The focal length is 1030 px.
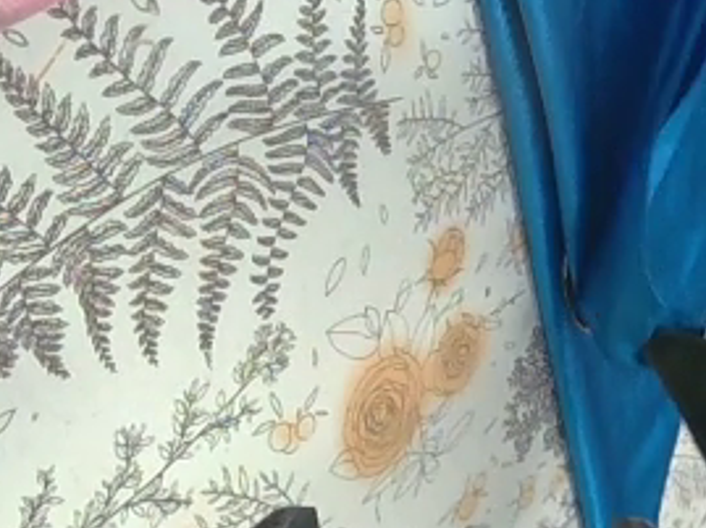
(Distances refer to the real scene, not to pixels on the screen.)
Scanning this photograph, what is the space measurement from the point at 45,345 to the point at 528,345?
21.5cm

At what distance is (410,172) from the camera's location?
12.78 inches

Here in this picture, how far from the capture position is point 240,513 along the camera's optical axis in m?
0.30

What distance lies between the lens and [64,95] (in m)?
0.23

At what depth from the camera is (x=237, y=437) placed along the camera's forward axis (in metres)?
0.29

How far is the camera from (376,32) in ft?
0.99

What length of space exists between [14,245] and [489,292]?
0.623 feet

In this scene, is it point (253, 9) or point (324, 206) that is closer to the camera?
point (253, 9)

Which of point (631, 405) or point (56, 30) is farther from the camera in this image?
point (631, 405)

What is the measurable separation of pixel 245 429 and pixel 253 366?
1.8cm

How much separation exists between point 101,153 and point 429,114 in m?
0.12

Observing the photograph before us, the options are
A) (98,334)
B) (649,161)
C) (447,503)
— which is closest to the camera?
(98,334)

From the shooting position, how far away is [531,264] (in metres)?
0.39

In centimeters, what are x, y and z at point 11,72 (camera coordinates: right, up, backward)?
(-6.7, 3.7, -22.1)

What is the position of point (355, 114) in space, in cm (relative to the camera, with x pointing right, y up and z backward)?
(0.2, 4.1, -30.1)

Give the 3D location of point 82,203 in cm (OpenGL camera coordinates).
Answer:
(-5.9, 1.2, -23.8)

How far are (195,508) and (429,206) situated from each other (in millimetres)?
121

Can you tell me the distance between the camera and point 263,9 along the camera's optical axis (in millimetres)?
268

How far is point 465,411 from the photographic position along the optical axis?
1.238 feet

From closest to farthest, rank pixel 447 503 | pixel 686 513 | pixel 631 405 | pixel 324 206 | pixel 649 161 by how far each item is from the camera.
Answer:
pixel 324 206 → pixel 447 503 → pixel 649 161 → pixel 631 405 → pixel 686 513

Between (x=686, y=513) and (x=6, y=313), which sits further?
(x=686, y=513)

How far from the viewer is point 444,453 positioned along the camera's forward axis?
1.221 ft
